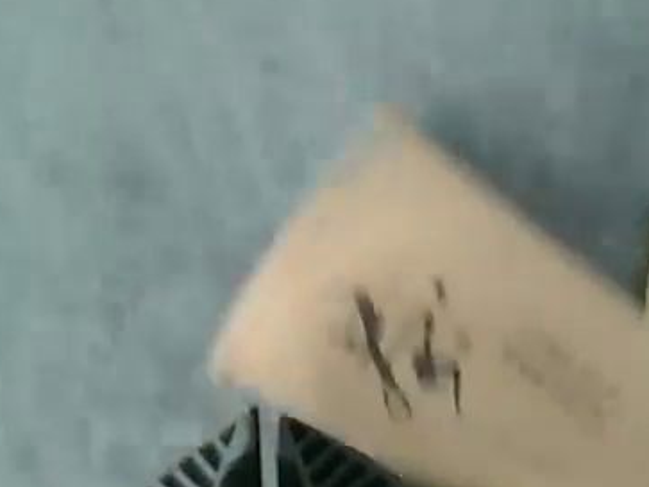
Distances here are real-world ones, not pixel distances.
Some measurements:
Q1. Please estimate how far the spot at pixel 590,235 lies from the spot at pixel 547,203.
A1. 0.5 in.

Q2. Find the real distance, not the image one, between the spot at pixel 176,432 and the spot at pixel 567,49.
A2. 5.4 in.

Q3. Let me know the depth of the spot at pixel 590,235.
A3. 7.8 in.

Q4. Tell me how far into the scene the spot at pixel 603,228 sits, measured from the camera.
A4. 7.7 in.

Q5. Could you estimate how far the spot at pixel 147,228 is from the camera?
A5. 8.2 in.

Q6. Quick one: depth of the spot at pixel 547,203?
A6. 7.8 in.

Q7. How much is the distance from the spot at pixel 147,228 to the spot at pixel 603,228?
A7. 4.5 in.

